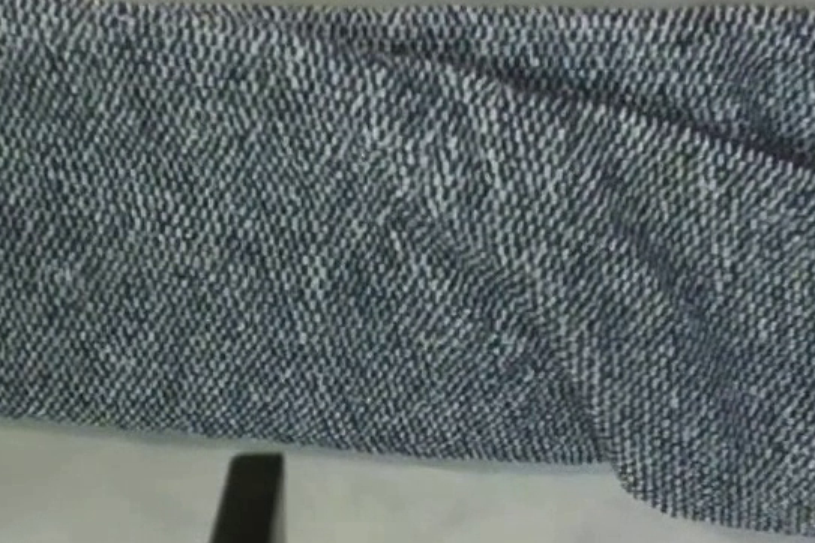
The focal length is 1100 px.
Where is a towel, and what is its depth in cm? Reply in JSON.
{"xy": [628, 240], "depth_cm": 30.2}
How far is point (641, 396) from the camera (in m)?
0.316
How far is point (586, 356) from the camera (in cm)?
31.3
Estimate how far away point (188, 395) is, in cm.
34.7
